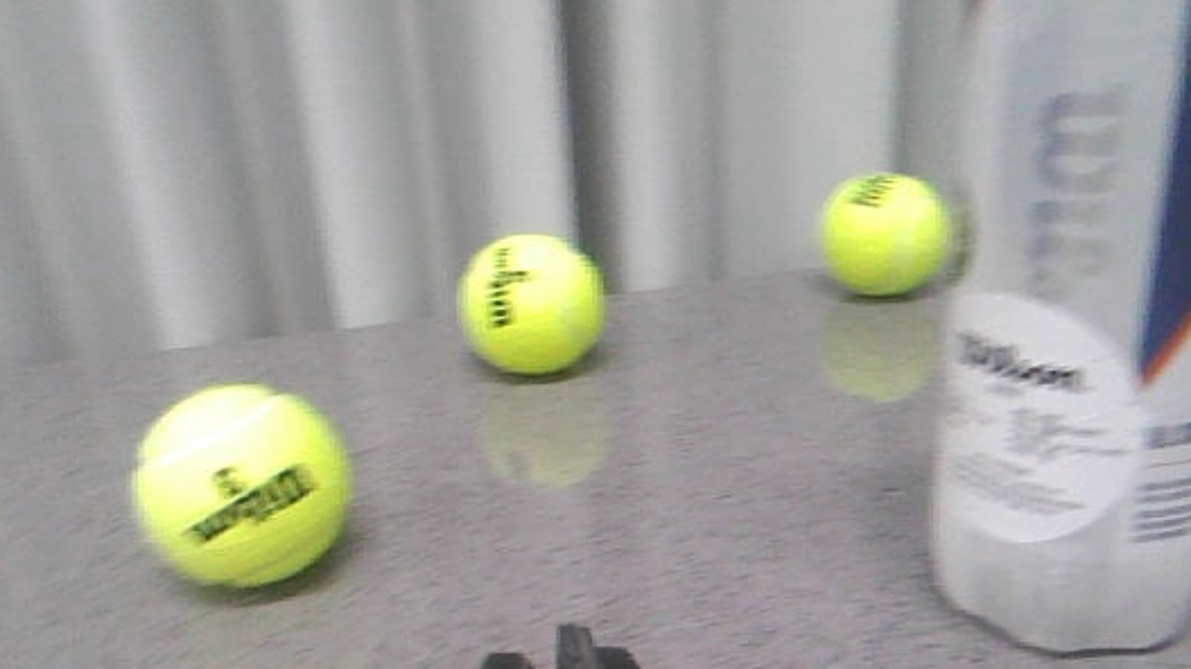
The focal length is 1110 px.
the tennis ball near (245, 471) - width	0.070 meters
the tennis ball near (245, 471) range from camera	0.351 meters
